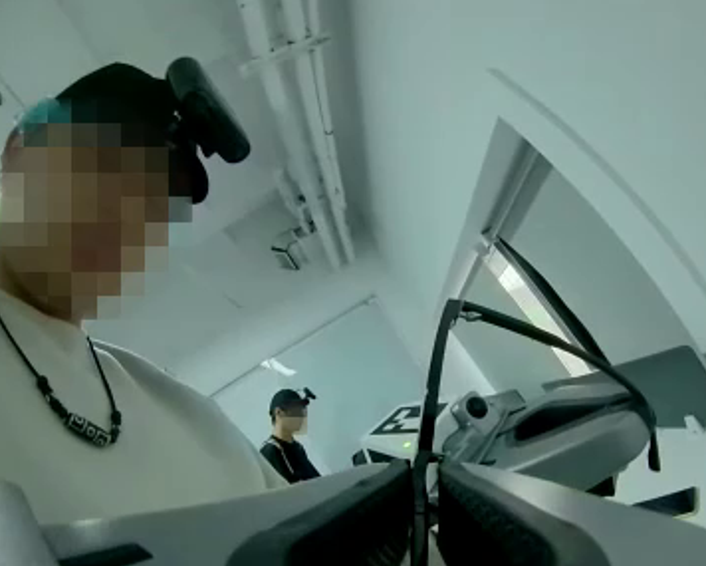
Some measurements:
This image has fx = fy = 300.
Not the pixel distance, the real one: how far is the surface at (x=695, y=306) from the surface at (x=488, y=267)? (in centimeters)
approx. 113.2 centimeters
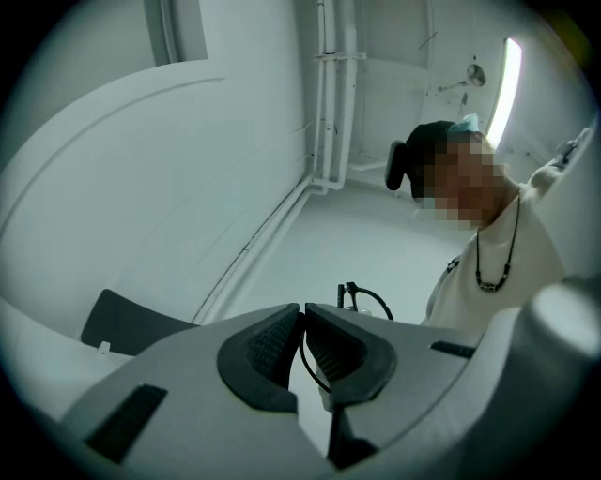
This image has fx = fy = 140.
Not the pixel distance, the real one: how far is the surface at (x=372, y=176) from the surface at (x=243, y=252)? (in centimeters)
approx. 198.7 centimeters
